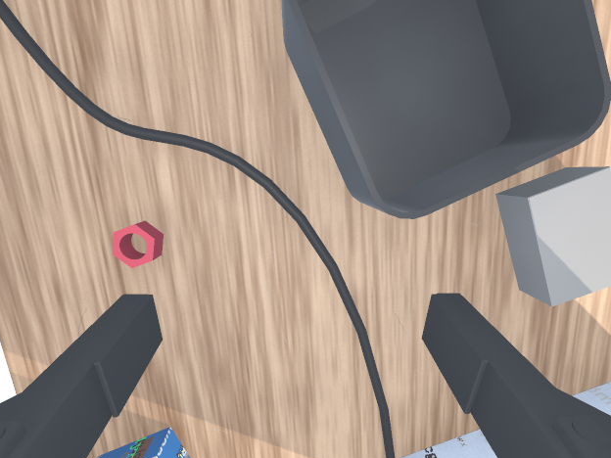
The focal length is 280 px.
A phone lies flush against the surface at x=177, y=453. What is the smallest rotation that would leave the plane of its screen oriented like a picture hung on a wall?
0 degrees
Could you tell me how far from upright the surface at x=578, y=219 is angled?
90 degrees
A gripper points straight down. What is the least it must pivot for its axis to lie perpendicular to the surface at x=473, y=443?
90 degrees
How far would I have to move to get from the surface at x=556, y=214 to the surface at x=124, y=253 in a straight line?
6.6 inches
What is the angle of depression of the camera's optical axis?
78 degrees
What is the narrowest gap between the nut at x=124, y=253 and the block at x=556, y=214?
5.6 inches
